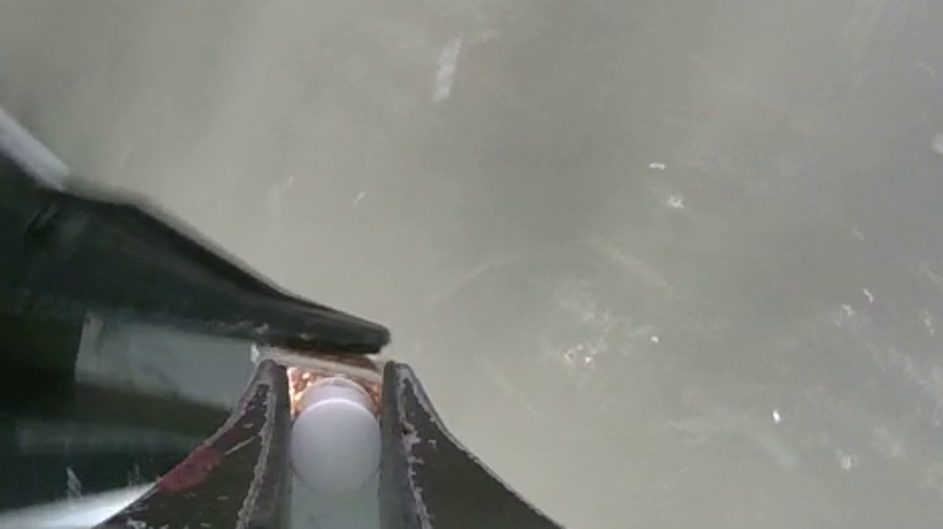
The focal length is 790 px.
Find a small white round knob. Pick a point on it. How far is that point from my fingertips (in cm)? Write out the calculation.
Where the fingertips would meet: pixel (345, 378), depth ≈ 14.9 cm
Small white round knob: pixel (336, 441), depth ≈ 13.5 cm
Ahead = object depth - fingertip depth = 13.5 - 14.9 = -1.4 cm
Right of the fingertips ≈ -0.1 cm
Down from the fingertips ≈ 0.9 cm
Distance = sqrt(ahead^2 + right^2 + down^2) = sqrt((-1.4)^2 + (-0.1)^2 + 0.9^2) = 1.7 cm
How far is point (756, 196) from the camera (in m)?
0.310
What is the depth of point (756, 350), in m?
0.318
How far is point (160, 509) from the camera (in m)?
0.082
